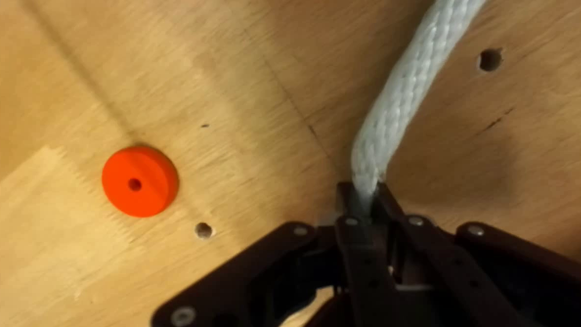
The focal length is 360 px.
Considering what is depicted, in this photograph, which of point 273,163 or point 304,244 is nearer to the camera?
point 304,244

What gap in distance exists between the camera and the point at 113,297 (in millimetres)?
218

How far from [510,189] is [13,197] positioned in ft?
0.864

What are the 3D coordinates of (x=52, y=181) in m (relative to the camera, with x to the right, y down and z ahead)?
(-0.132, 0.010, 0.202)

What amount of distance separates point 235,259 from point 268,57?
0.319 feet

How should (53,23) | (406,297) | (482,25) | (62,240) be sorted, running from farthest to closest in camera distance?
(62,240)
(53,23)
(482,25)
(406,297)

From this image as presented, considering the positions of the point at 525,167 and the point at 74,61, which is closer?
the point at 525,167

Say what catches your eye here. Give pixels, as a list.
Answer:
- rope (415, 79)

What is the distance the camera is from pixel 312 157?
174mm

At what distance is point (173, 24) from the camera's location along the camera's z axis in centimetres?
16.7

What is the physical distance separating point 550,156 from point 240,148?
142mm

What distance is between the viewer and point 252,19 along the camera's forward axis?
161 millimetres

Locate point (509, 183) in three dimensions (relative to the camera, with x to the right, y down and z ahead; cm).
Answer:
(10.1, 0.9, 16.3)

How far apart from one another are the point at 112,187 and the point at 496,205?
0.188 m

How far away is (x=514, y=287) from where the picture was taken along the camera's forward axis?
105 millimetres

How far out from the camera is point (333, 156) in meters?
0.172

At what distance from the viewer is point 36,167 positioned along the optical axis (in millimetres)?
201

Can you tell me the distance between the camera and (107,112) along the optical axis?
0.606 feet
